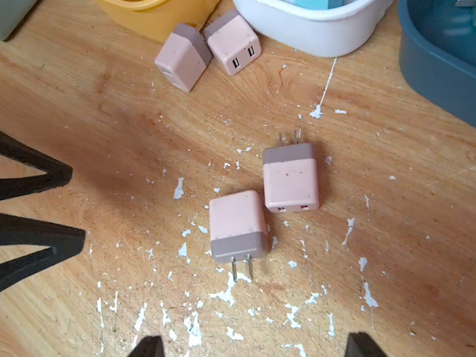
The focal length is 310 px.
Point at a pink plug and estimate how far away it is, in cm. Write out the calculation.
Pixel: (289, 161)
Endpoints: (287, 144), (292, 211)
Apparent span = √((292 - 287)² + (211 - 144)²) = 67 px
Real span ≈ 4.9 cm
Distance from the camera = focal length × real span / apparent span = 310 × 4.9 / 67 = 22.7 cm
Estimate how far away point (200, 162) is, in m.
0.287
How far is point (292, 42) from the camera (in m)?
0.281
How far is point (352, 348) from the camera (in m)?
0.094
